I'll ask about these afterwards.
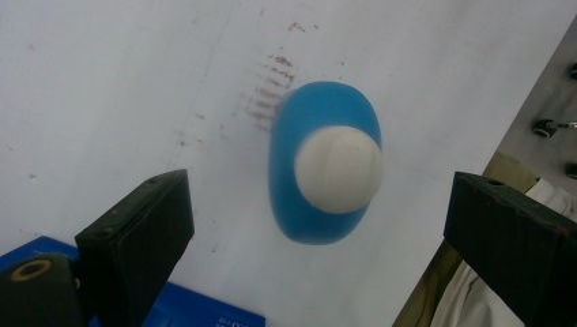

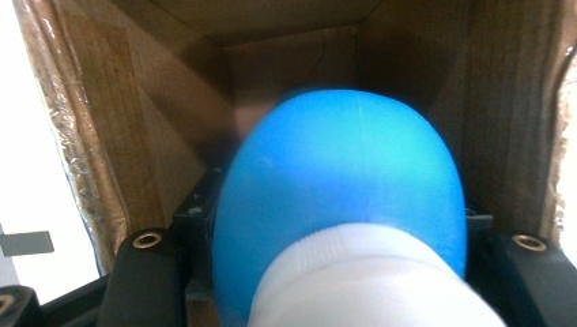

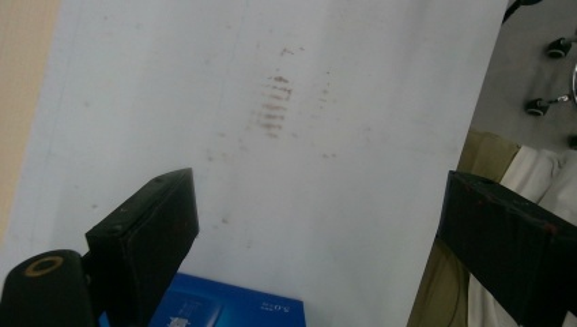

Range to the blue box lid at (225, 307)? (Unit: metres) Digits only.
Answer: 0.290
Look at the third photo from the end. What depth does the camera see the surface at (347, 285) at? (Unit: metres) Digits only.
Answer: 0.327
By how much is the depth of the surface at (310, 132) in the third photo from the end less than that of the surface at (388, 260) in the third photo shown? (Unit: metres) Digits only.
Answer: 0.251
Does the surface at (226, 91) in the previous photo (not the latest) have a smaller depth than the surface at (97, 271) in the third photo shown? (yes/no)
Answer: No.
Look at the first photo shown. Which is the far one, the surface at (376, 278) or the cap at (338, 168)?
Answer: surface at (376, 278)
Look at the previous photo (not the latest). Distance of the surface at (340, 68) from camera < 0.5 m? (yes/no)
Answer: Yes.
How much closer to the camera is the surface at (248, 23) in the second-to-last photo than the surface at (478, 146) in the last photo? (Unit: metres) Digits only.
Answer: 0.371
